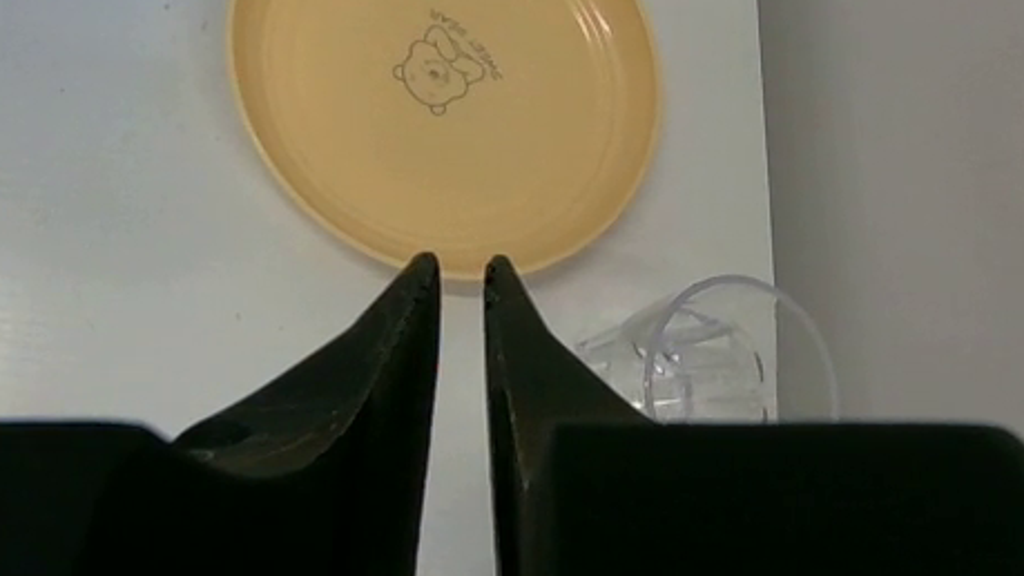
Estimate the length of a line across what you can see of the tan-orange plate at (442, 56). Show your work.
Actual span: about 19.3 cm
Edge pixels: (233, 65), (657, 65)
Span in the image = 657 - 233 = 424 px
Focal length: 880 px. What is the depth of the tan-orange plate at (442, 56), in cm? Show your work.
Distance = focal length * actual span / span in the image = 880 * 19.3 / 424 = 40.1 cm
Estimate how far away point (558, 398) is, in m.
0.086
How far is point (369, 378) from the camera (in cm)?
9.2
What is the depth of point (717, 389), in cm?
40.7
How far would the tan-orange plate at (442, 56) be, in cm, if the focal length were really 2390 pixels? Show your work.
Distance = focal length * actual span / span in the image = 2390 * 19.3 / 424 = 108.8 cm
